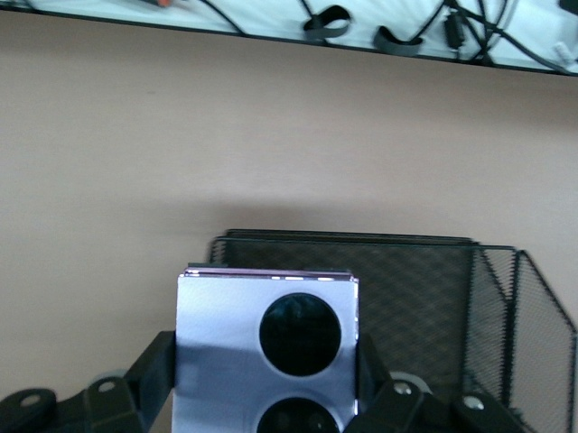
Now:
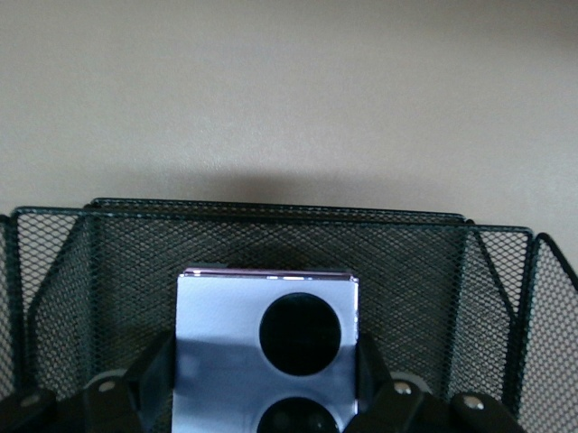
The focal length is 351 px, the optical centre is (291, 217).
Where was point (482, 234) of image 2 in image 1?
[486, 252]
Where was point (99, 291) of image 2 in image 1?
hidden
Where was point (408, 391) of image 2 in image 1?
on the gripper
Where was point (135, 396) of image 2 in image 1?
on the gripper
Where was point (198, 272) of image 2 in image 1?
moved
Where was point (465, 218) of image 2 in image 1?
[473, 241]
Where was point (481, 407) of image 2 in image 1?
on the gripper
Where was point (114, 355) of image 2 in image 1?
hidden
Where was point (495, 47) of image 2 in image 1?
[489, 125]
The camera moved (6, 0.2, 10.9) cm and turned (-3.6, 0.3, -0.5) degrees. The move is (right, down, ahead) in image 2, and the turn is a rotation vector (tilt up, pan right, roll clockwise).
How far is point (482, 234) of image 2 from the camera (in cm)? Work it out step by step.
In image 1: (486, 252)
Lens distortion: small
With the camera's turn undone = (486, 252) rotated by (3.6, -0.3, 0.5) degrees = (483, 231)
Parallax in y = 231 - 234 = -3 px, too small to triangulate
Estimated depth ≈ 22.3 cm
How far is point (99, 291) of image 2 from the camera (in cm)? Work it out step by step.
In image 1: hidden, so can't triangulate
Estimated depth ≈ 21.9 cm
